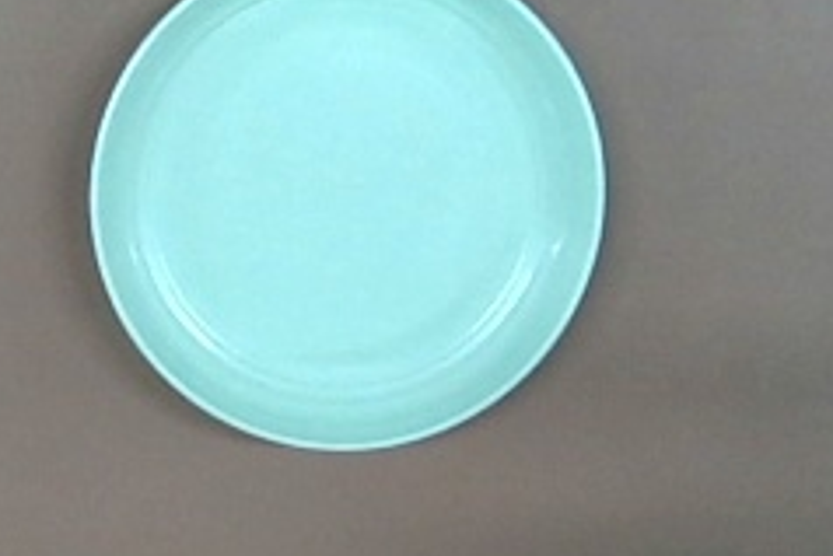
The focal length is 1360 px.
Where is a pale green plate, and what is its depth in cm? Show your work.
Location: (344, 197)
Opposite edges: (89, 194), (607, 194)
Apparent span = 607 − 89 = 518 px
True span ≈ 19.9 cm
Distance from the camera = focal length × true span / apparent span = 1360 × 19.9 / 518 = 52.2 cm
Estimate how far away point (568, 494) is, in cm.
57.3
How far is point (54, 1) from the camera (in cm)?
53.0
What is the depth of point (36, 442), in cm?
56.9
